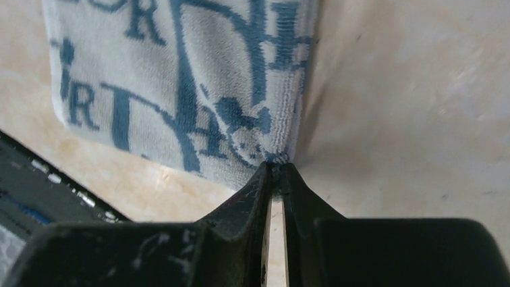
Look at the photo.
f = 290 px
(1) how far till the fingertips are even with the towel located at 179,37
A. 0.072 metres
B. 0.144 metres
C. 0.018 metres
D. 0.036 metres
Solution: D
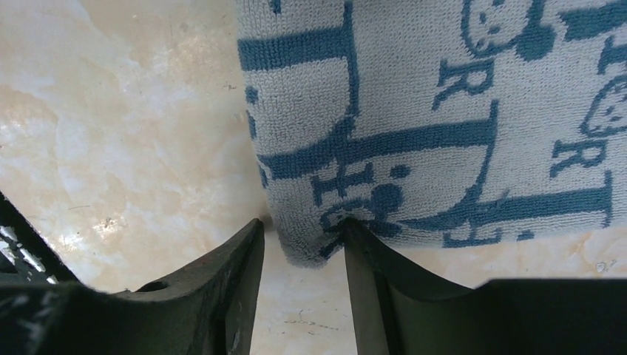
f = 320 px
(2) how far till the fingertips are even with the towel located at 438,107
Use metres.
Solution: 0.016 metres.
